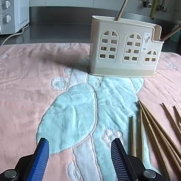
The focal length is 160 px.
How much extra depth does the cream utensil holder at pixel (125, 49) have over the loose wooden chopsticks at pixel (158, 138), in millimeters?
Answer: ~130 mm.
How much is the distance from the loose wooden chopsticks at pixel (158, 138) to the cream utensil holder at pixel (125, 49), in millimeters?
Answer: ~227 mm.
nearer the camera? the spot at (31, 129) or the spot at (21, 153)
Answer: The spot at (21, 153).
depth from camera for the spot at (91, 151)
Answer in millimeters.
Answer: ~228 mm.
As seen in the photo, which lies farther from the camera: the spot at (101, 179) or the spot at (126, 87)?
Answer: The spot at (126, 87).
From this vantage point, how far off is the spot at (128, 88), in millimeters?
Answer: ~385 mm.
